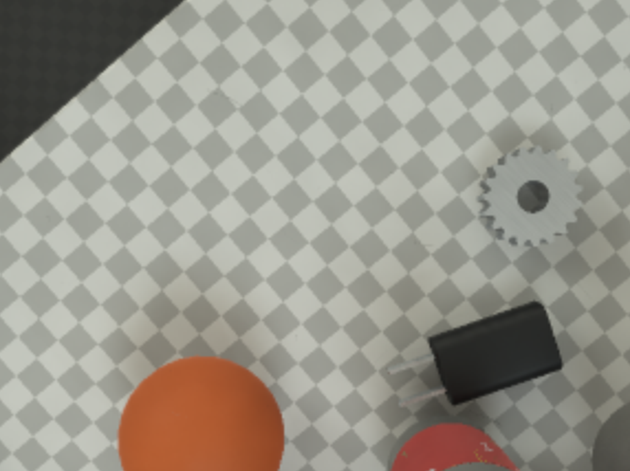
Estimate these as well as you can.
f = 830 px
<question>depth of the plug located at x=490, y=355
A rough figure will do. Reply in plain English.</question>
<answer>Looks like 29 cm.</answer>
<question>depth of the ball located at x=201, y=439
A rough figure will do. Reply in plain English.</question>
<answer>Looks like 25 cm.</answer>
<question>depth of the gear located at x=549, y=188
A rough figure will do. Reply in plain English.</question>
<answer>Looks like 30 cm.</answer>
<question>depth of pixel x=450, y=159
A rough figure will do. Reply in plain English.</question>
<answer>Looks like 31 cm.</answer>
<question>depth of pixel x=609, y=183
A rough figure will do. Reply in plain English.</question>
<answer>Looks like 31 cm.</answer>
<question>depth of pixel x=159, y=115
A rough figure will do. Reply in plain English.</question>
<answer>Looks like 31 cm.</answer>
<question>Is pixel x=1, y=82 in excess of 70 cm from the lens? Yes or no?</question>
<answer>Yes</answer>
